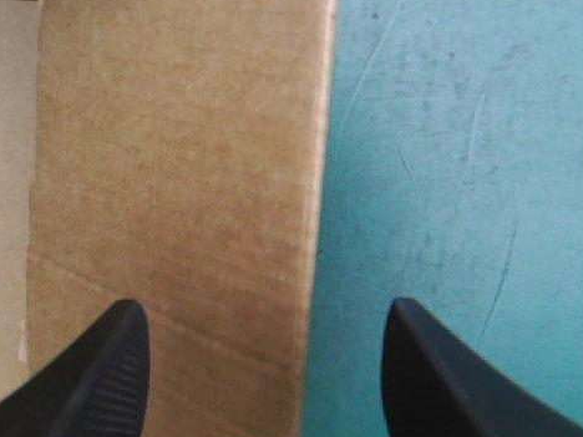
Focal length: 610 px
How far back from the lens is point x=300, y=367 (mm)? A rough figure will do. 131
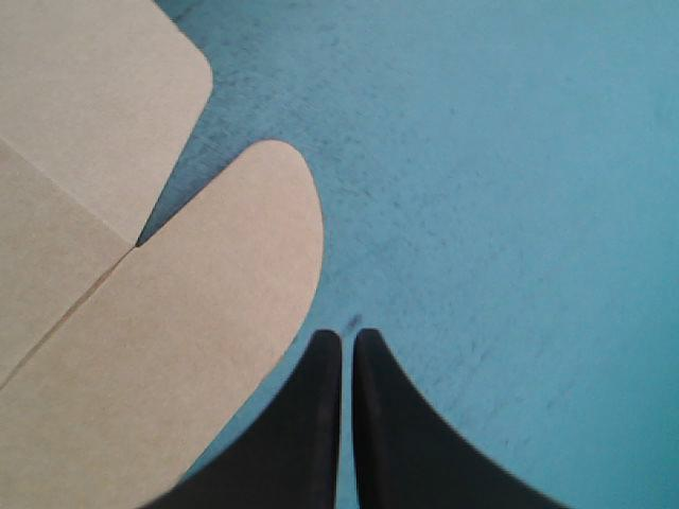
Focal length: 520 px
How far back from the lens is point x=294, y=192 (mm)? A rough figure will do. 298
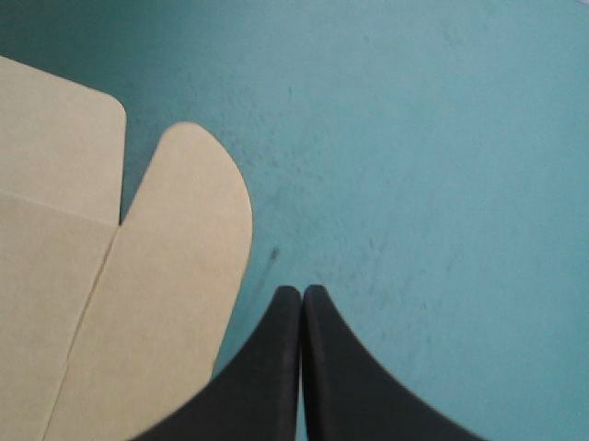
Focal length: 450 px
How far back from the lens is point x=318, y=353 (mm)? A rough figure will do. 86
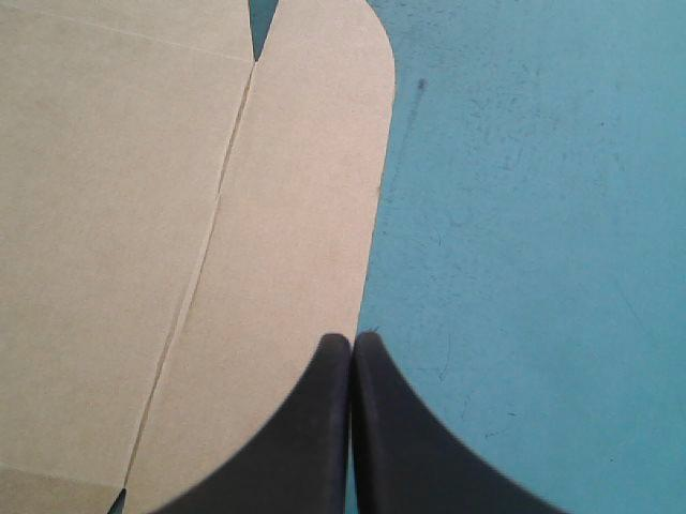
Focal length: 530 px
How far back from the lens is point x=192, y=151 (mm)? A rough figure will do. 341
